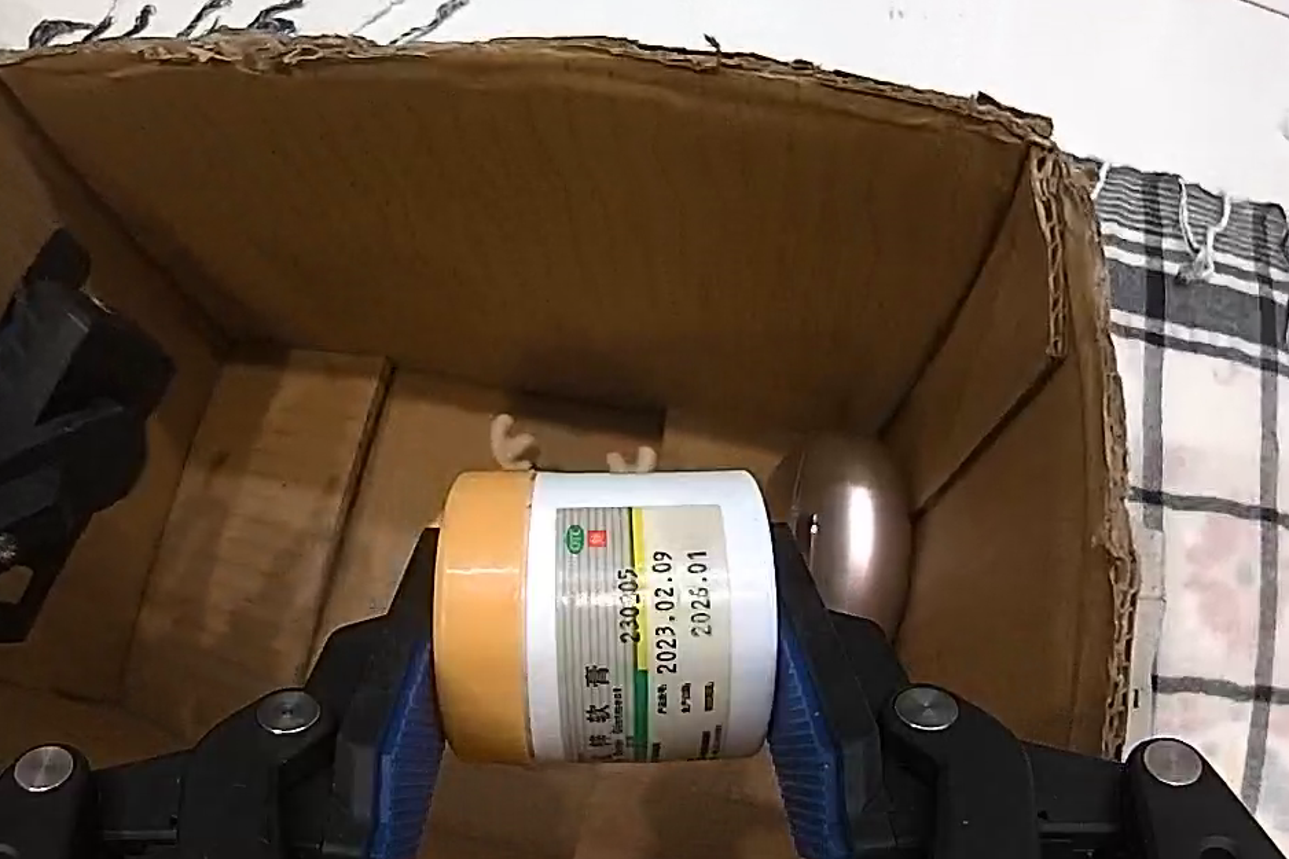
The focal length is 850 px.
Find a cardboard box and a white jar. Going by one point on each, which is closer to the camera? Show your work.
Cardboard box: pixel (371, 252), depth ~ 19.9 cm
White jar: pixel (608, 624), depth ~ 9.1 cm
Compare the depths: 9.1 < 19.9
Closer to the camera: white jar
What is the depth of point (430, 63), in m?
0.14
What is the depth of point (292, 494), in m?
0.25
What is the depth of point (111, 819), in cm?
6.3
